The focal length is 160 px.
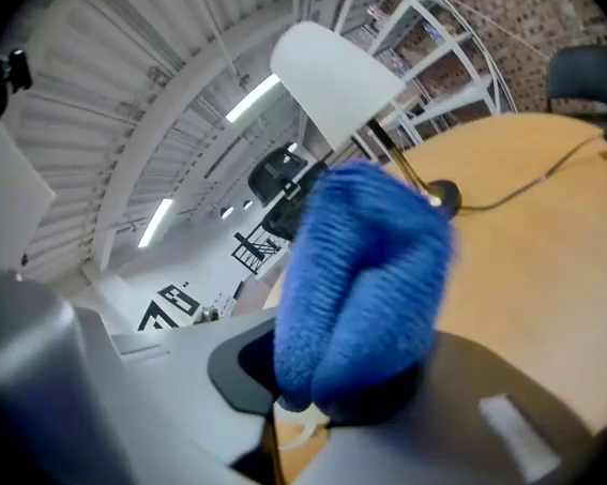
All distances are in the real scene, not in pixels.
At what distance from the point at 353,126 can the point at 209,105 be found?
3.118 metres

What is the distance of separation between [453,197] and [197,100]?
10.048 ft

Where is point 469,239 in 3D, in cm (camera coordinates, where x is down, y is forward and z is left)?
(0.2, 16.2, -23.3)

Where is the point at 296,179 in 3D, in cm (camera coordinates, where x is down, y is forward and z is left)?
(-32.4, 79.0, 4.2)

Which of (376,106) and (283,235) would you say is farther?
(283,235)

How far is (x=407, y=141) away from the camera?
82.13 inches

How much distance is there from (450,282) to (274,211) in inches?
31.08

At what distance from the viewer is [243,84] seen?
1530 millimetres

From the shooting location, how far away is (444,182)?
0.739 ft

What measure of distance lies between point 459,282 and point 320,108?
0.994 ft

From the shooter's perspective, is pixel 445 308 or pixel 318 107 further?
pixel 318 107

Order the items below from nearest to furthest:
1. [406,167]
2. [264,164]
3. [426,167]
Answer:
[406,167]
[426,167]
[264,164]

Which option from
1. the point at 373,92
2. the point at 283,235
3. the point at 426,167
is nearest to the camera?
the point at 373,92

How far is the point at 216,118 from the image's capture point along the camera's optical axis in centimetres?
228.5

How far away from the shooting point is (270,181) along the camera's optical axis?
2.551 ft

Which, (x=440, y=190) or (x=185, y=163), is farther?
(x=185, y=163)

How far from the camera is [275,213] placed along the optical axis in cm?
84.8

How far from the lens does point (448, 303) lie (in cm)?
14.7

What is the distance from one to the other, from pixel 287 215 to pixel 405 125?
1.864 meters

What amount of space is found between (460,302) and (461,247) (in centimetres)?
8.2

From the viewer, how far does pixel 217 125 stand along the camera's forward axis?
2460 mm

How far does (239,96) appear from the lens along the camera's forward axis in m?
2.190

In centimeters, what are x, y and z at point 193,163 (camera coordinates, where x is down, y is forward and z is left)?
(-156.7, 278.6, 231.7)
